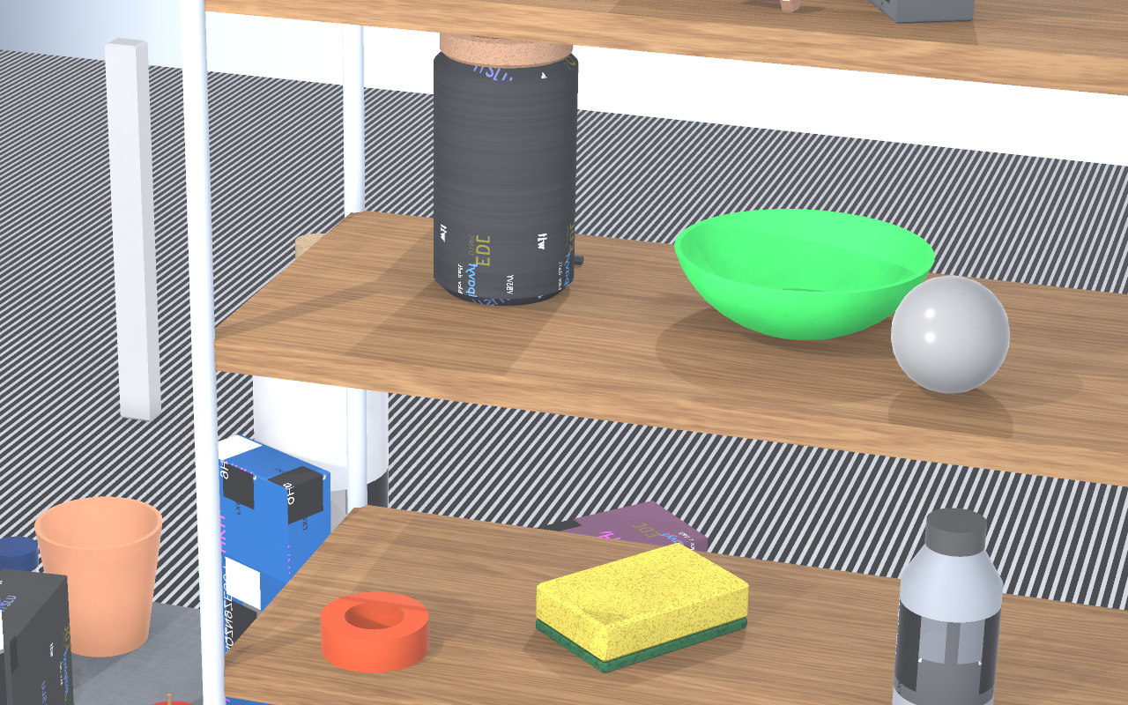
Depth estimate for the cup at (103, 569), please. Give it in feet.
Approx. 6.0 feet
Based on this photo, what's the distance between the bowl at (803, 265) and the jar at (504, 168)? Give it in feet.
Approx. 0.6 feet
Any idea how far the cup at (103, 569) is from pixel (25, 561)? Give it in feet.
Approx. 0.4 feet
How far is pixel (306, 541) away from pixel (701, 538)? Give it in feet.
Approx. 0.8 feet
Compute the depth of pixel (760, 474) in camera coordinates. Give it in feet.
Approx. 14.4 feet
